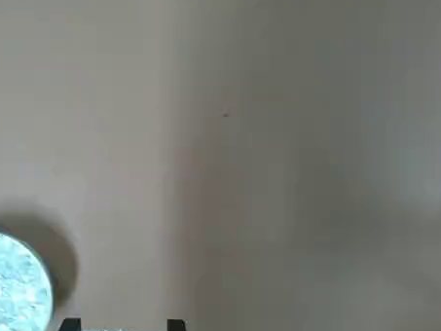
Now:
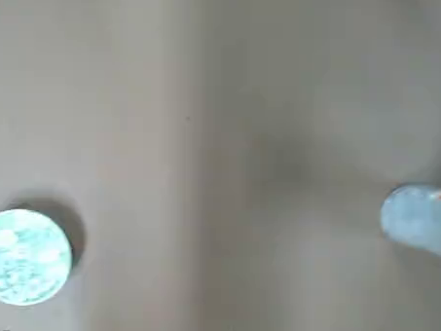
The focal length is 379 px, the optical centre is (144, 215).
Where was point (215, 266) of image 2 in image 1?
[247, 320]
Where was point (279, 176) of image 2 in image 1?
[343, 205]
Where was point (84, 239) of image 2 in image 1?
[74, 272]
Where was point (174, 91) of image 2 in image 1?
[207, 83]
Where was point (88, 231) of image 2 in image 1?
[80, 262]
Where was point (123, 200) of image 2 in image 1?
[129, 224]
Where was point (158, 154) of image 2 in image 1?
[180, 165]
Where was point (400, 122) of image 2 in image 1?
out of view
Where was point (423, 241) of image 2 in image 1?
out of view
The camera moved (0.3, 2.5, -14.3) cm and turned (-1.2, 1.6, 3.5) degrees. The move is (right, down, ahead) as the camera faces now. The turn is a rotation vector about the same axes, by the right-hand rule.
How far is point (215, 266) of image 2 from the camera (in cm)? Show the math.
Match in image 1: (247, 320)
Lens distortion: small
Without the rotation = (247, 320) rotated by (1.2, -1.6, -3.5) degrees = (241, 305)
Parallax in y = 305 - 266 = 39 px
Pixels from centre = 305 - 215 = 90 px
Depth = (focal length * move down - pixels from centre * move ahead) / parallax = (379 * 2.5 - 90 * (-14.3)) / 39 = (947.5 - (-1287)) / 39 = 2234.5 / 39 = 57.3 cm
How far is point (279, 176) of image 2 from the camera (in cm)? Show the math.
Match in image 1: (343, 205)
Lens distortion: small
Without the rotation = (343, 205) rotated by (1.2, -1.6, -3.5) degrees = (329, 186)
Parallax in x = 329 - 279 = 50 px
Pixels from centre = 329 - 144 = 185 px
Depth = (focal length * move right - pixels from centre * move ahead) / parallax = (379 * 0.3 - 185 * (-14.3)) / 50 = (113.7 - (-2645.5)) / 50 = 2759.2 / 50 = 55.2 cm
